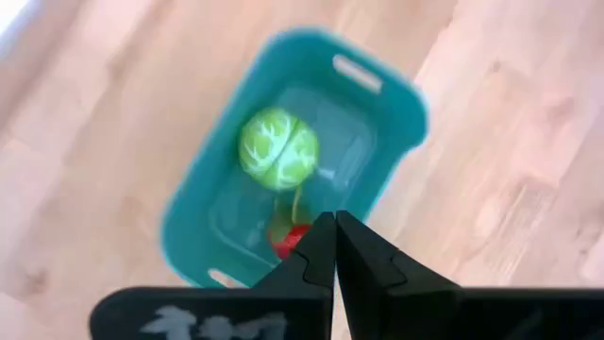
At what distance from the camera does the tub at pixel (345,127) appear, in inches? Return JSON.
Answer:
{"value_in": 8.7}
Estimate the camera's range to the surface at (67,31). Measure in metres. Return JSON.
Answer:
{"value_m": 0.215}
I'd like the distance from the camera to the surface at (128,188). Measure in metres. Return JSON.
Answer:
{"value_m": 0.212}
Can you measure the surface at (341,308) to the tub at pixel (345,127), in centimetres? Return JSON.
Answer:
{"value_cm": 13.0}
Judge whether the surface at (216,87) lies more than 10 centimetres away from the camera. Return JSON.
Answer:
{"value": true}
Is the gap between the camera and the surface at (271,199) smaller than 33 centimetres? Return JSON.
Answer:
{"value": true}
